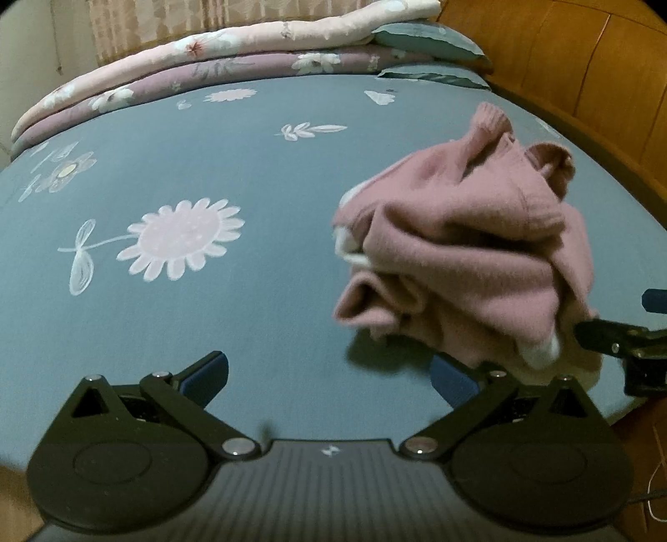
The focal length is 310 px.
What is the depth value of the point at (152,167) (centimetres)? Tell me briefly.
Somewhere near 42.9 centimetres.
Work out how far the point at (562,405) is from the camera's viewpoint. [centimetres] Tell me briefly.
Roughly 7.2 centimetres from the viewpoint.
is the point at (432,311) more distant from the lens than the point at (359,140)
nope
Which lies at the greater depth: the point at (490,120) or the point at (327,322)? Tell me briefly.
The point at (327,322) is more distant.
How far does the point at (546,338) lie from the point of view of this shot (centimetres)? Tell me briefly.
13.9 centimetres or so.
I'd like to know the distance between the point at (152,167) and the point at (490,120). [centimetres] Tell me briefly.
It's about 48.2 centimetres.
